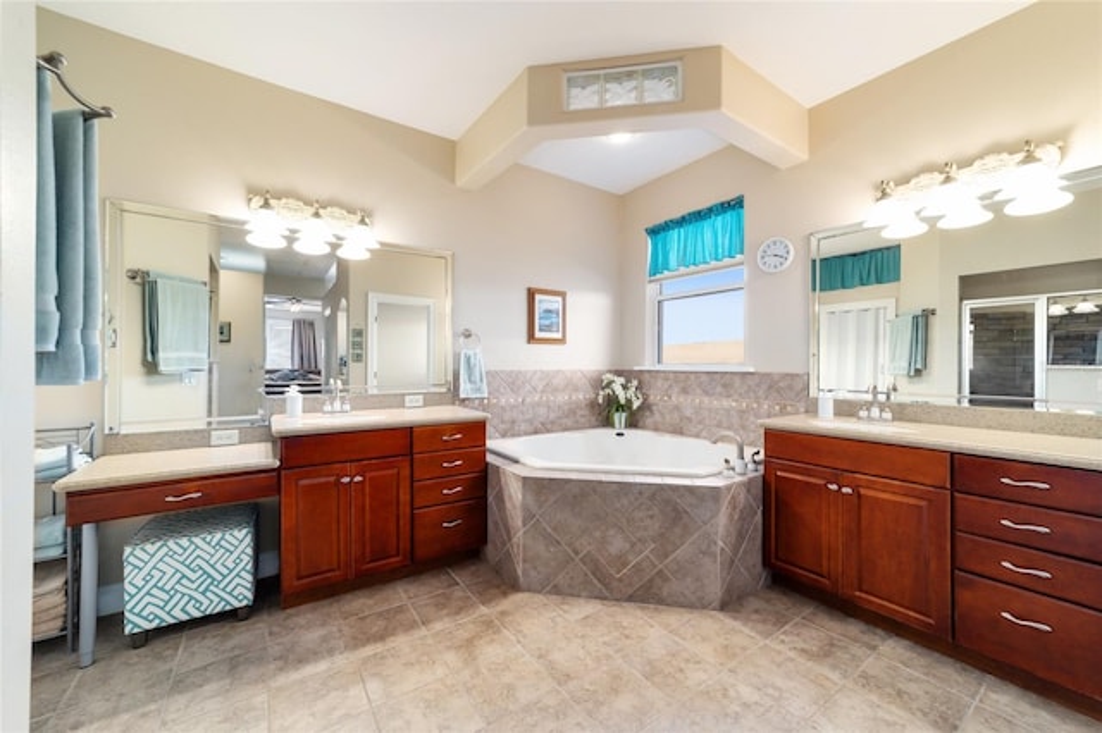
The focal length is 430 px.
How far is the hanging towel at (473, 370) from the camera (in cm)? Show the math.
Endpoints: (473, 348), (473, 399)
Real size ~ 36.1 cm
Apparent size = 399 - 348 = 51 px
Depth = focal length * real size / apparent size = 430 * 36.1 / 51 = 304.4 cm
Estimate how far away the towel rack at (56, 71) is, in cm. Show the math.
Endpoints: (43, 53), (110, 119)
Real size ~ 22.5 cm
Apparent size = sqrt((110 - 43)**2 + (119 - 53)**2) = 94 px
Depth = focal length * real size / apparent size = 430 * 22.5 / 94 = 102.9 cm
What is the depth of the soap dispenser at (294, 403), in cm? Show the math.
Endpoints: (294, 384), (294, 418)
Real size ~ 19.7 cm
Apparent size = 418 - 384 = 34 px
Depth = focal length * real size / apparent size = 430 * 19.7 / 34 = 249.1 cm
